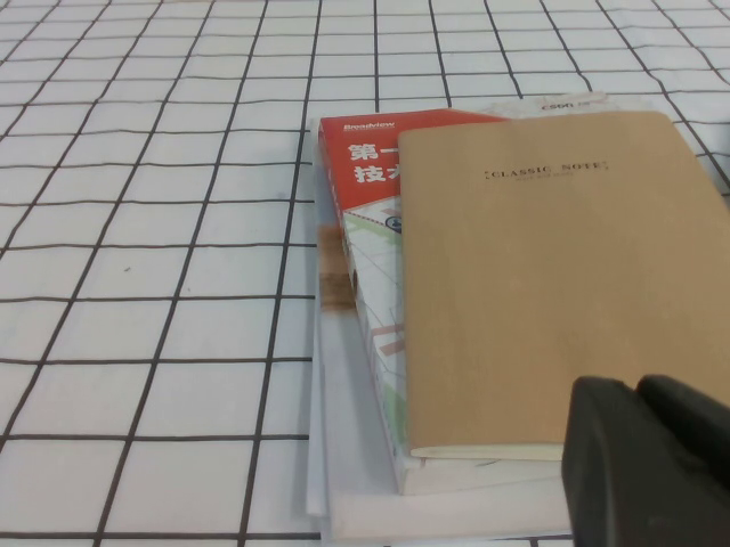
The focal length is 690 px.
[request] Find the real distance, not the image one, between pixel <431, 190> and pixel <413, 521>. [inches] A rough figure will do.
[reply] It comes to 6 in.
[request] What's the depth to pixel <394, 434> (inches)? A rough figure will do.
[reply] Pixel <394, 434> sits about 9 in away.
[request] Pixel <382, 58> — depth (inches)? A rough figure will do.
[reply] Pixel <382, 58> sits about 21 in away.
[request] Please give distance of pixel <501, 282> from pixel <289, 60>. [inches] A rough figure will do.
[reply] Somewhere around 13 in.
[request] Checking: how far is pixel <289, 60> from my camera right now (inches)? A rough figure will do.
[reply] The depth is 21 in.
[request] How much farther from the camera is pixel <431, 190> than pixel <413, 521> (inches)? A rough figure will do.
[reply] 4 in behind.
